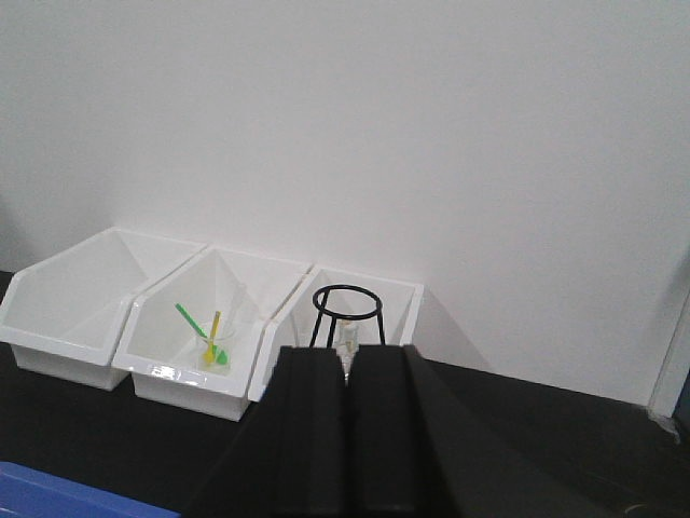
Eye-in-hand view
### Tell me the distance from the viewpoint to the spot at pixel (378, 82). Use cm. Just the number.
66.0

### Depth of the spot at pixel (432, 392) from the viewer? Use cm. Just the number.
9.7

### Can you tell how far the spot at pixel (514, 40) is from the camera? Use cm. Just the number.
61.3

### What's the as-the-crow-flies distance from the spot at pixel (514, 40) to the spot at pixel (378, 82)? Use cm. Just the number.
16.2

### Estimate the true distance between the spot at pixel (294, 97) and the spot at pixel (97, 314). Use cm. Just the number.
42.4

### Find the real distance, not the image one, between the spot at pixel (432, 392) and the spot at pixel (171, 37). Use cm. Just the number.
71.3

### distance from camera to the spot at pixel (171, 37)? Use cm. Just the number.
70.0

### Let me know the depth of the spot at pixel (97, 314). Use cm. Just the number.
78.1

